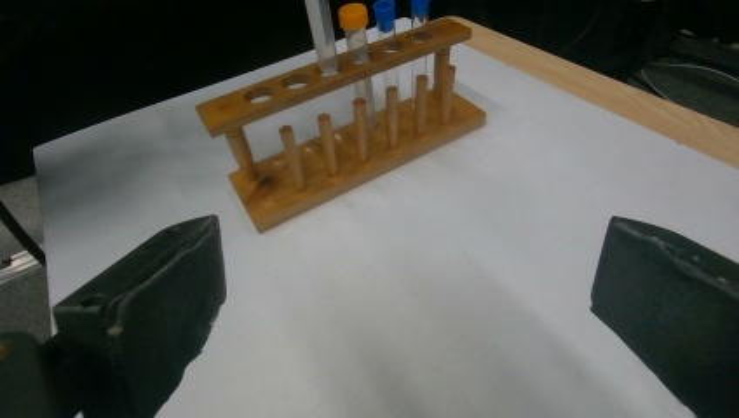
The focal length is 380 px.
Find the depth of the spot at pixel <656, 263>. Give it in cm. Reply in plain English. Maybe 7.1 cm.
Give the depth of the spot at pixel <342, 293> relative to the camera. Give it in cm. Reply in plain English. Estimated at 25.9 cm.
The spot at pixel <602, 343> and the spot at pixel <126, 222>: which one is nearer to the camera? Reply in plain English. Looks like the spot at pixel <602, 343>.
Identify the one closer to the camera: the spot at pixel <211, 159> or the spot at pixel <478, 258>. Reply in plain English. The spot at pixel <478, 258>, by the look of it.
Let me know whether the spot at pixel <244, 363> is farther from the camera than 10 cm. Yes
Please compute the straight-line distance between the spot at pixel <126, 222> and the spot at pixel <656, 263>. Give it in cm. Reply in plain English. It comes to 36.0 cm.
